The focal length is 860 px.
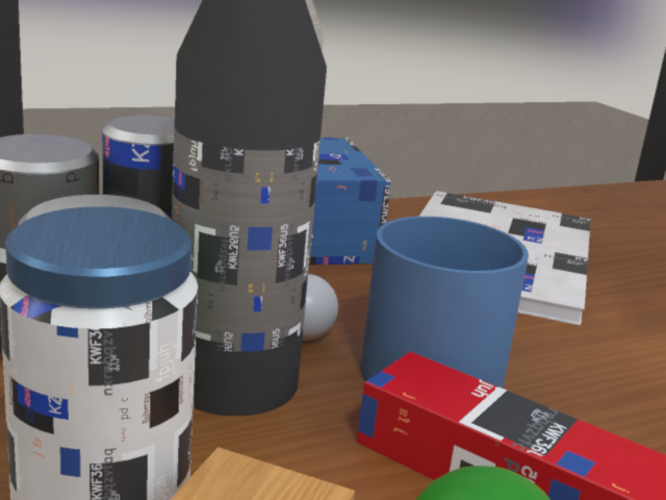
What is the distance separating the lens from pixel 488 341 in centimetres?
47.9

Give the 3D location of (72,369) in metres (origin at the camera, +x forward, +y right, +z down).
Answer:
(0.296, -0.090, 0.041)

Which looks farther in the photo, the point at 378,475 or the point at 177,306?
the point at 378,475

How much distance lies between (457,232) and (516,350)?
0.315 feet

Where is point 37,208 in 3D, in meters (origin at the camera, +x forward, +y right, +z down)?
(0.425, -0.146, -0.020)

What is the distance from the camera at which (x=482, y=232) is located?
0.53 metres

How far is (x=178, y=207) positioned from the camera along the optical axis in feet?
1.45

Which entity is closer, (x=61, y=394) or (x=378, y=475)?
(x=61, y=394)

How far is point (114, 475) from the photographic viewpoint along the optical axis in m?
0.32

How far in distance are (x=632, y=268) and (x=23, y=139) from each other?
50.3 cm

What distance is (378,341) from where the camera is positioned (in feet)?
1.63

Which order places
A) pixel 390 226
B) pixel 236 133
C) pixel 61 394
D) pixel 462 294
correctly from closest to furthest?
pixel 61 394, pixel 236 133, pixel 462 294, pixel 390 226

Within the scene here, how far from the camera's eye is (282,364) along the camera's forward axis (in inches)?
18.54

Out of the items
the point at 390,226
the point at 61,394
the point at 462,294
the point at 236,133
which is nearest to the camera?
the point at 61,394

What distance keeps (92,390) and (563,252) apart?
0.50 meters

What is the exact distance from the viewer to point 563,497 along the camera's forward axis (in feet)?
1.28

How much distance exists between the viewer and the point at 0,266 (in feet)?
1.55

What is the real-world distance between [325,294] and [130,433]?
24.1 centimetres

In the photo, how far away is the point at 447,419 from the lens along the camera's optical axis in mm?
417

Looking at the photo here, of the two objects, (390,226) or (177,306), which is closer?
(177,306)

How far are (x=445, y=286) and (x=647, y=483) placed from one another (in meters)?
0.14

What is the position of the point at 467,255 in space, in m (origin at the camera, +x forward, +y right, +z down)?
(0.540, 0.085, 0.004)

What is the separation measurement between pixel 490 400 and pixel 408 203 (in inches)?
16.64
